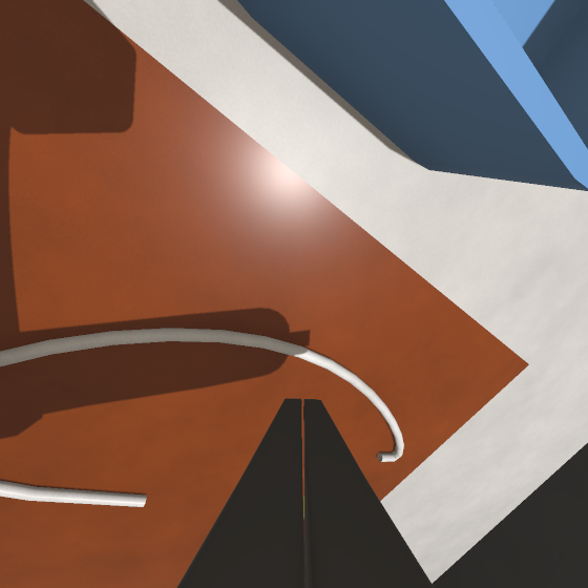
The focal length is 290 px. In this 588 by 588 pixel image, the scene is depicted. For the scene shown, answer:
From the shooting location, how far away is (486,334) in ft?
0.661

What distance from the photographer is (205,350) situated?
149 mm

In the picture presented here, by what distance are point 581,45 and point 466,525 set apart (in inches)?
19.33

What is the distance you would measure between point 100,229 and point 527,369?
12.14 inches

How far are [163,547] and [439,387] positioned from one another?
9.64 inches

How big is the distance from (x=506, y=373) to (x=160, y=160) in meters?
0.278

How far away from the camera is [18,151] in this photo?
0.311 ft

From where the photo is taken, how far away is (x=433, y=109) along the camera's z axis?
8.2 cm

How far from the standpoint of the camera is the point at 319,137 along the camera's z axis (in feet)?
0.382

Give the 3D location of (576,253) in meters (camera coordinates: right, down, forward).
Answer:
(0.185, -0.026, 0.187)

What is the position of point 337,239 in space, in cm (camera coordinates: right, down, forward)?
(2.1, -2.6, 13.9)

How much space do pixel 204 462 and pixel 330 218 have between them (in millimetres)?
173

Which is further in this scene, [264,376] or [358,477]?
[264,376]

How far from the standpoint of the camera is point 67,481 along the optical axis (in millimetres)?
166

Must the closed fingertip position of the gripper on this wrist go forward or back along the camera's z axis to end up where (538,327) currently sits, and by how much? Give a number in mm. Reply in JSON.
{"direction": "forward", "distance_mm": 93}

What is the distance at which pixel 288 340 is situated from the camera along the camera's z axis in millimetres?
160

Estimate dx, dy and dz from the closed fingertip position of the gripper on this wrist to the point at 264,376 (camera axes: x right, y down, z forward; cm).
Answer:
(-2.1, 0.2, 4.7)

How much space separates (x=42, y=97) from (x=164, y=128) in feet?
0.116

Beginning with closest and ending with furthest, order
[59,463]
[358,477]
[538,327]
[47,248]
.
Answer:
[358,477] < [47,248] < [59,463] < [538,327]

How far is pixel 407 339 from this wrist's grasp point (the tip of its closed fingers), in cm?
9.5

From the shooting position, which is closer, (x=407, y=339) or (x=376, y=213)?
(x=376, y=213)

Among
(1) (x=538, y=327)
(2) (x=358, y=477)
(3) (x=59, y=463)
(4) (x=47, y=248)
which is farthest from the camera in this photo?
(1) (x=538, y=327)

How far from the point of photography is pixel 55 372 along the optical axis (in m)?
0.134

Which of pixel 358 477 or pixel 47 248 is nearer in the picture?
pixel 358 477

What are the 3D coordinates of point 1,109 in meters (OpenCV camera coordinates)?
(-0.091, -0.057, 0.089)

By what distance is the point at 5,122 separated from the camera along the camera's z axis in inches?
3.58

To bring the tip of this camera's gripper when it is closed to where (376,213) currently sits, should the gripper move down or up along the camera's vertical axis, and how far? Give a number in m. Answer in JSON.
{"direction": "up", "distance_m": 0.085}
